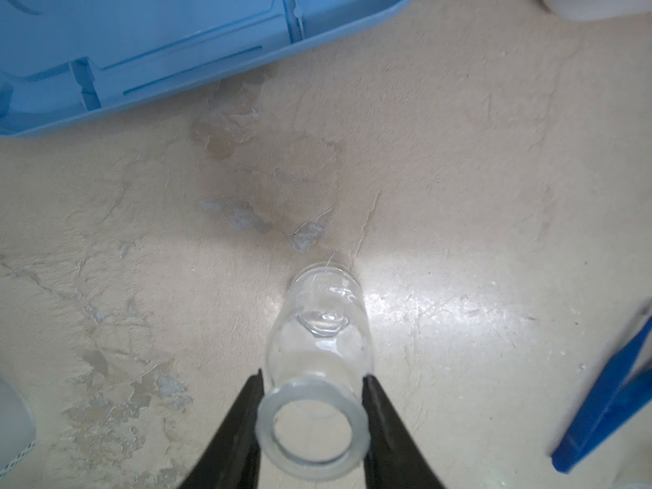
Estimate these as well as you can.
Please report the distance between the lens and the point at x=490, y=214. ~14.5cm
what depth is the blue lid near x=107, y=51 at ~12.2cm
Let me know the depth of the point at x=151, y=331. ~17.0cm
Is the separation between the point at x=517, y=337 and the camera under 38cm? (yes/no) Yes
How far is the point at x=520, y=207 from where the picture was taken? ~14.3cm
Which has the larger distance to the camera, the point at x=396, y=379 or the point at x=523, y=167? The point at x=396, y=379
